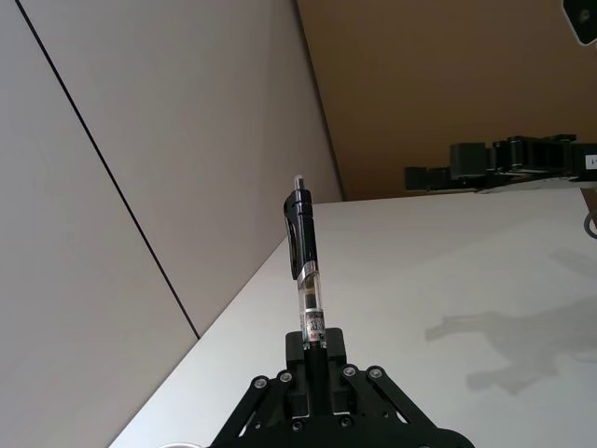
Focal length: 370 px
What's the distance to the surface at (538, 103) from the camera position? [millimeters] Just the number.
672

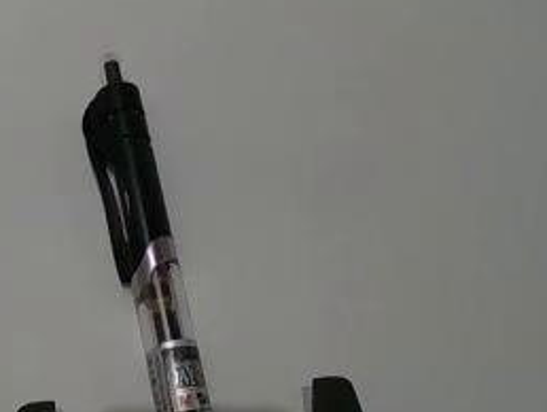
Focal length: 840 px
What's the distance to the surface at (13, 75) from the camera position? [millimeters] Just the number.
203

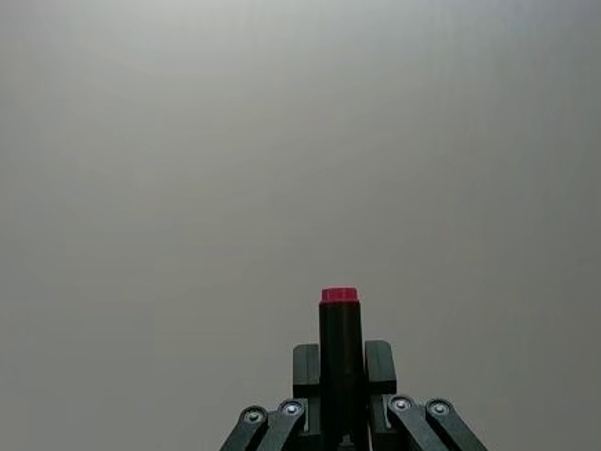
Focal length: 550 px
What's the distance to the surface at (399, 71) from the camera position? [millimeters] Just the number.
490

